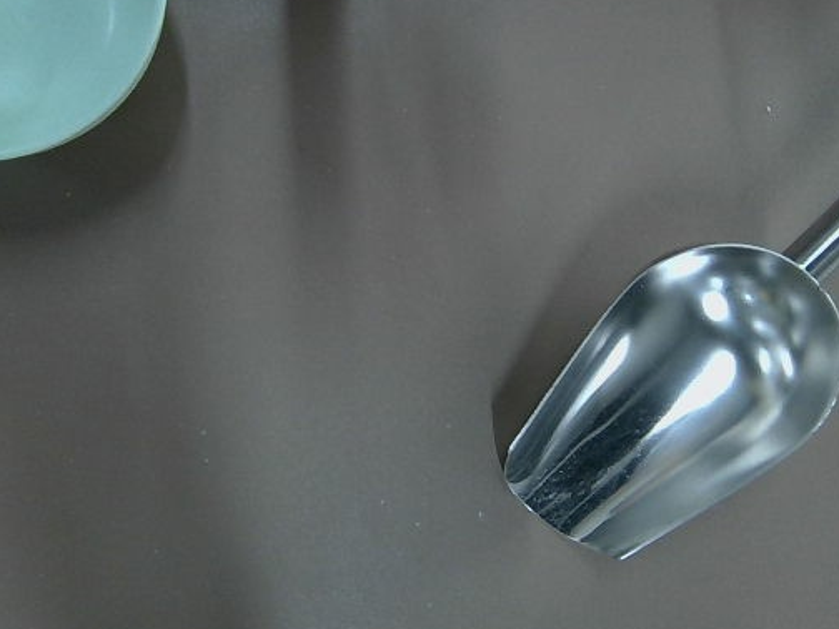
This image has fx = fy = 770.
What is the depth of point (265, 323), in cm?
33.2
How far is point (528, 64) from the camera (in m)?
0.341
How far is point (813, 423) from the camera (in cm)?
31.5
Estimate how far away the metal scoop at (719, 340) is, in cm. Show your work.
True size ~ 9.9 cm
Endpoints: (668, 257), (790, 454)
Size in pixels = sqrt((790 - 668)**2 + (454 - 257)**2) = 232 px
Depth = focal length * true size / size in pixels = 770 * 9.9 / 232 = 32.9 cm
